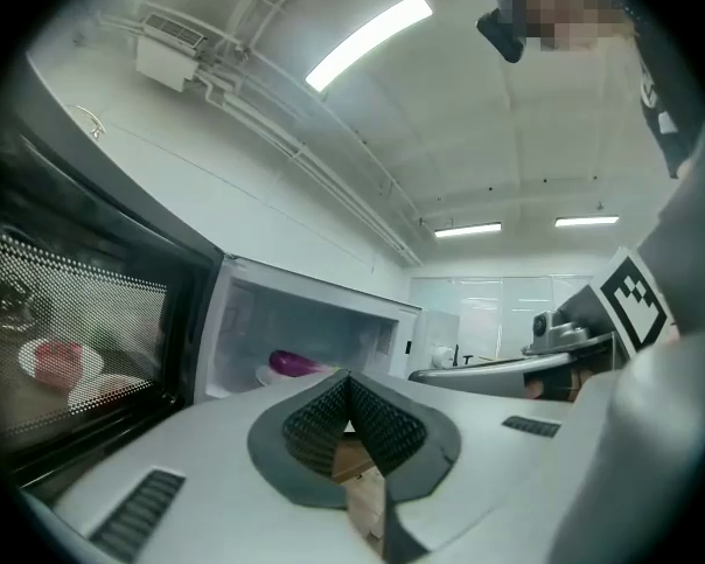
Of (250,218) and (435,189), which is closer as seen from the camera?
(250,218)

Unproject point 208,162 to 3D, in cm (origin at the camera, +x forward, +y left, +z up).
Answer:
(146.3, 169.4, 138.6)

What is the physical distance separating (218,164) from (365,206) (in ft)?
7.082

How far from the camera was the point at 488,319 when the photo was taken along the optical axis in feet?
9.616

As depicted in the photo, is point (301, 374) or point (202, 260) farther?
point (301, 374)

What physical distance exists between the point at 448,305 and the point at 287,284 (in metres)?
3.956

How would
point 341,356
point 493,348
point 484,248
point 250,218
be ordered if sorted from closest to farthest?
1. point 341,356
2. point 250,218
3. point 493,348
4. point 484,248

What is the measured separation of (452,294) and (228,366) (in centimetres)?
404.8

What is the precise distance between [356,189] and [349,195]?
0.271 metres

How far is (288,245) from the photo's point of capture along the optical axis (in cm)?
232.5

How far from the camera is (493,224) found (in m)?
2.428

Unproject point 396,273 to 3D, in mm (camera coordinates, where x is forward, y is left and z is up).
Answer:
(4130, -1048, 194)

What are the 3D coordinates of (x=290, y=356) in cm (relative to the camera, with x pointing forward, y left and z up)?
(32.6, 12.4, -14.9)

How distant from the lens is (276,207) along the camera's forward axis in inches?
84.80

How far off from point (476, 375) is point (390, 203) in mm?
3498

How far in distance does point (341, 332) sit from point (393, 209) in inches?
128.38

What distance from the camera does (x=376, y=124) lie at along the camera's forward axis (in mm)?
2094

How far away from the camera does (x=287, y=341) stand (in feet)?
1.538

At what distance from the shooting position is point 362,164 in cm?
256.4

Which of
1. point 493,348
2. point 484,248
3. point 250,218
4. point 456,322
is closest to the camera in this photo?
point 456,322

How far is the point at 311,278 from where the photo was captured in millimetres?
250

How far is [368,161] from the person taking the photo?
2545 mm

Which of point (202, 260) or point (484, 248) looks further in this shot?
point (484, 248)
